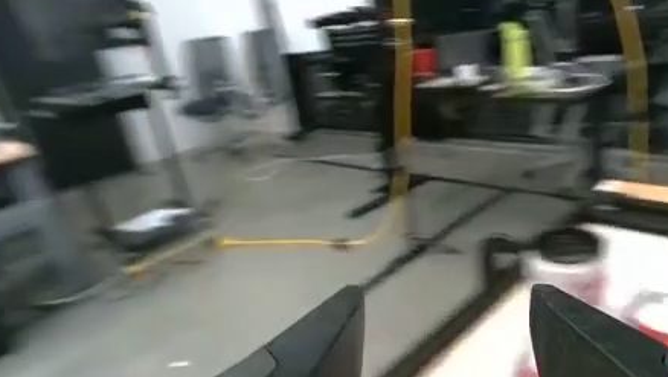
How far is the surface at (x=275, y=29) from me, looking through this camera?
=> 459.2 centimetres
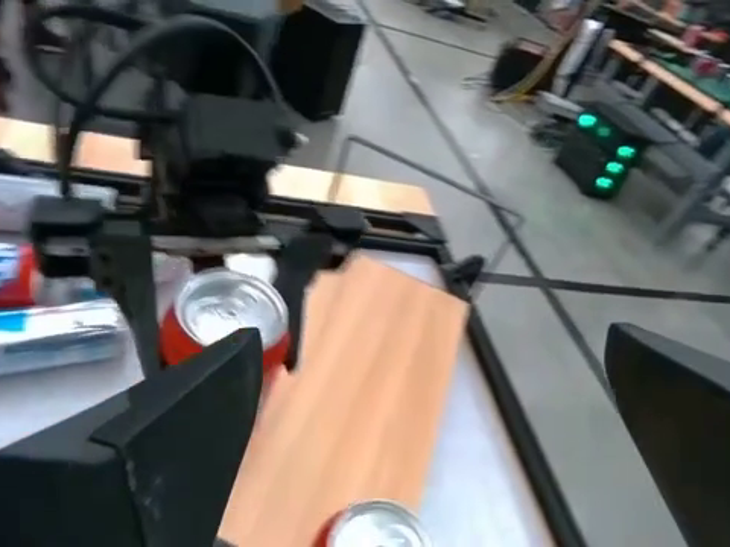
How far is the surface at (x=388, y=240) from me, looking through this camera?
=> 69.7 centimetres
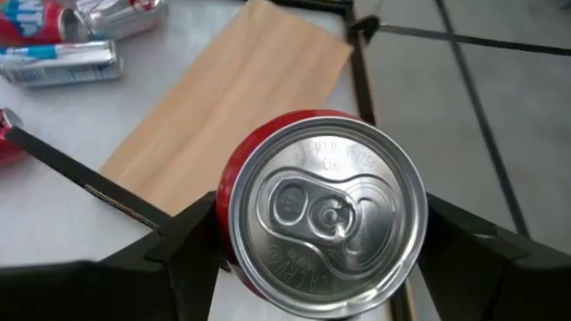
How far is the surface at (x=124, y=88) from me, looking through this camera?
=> 44.9 centimetres
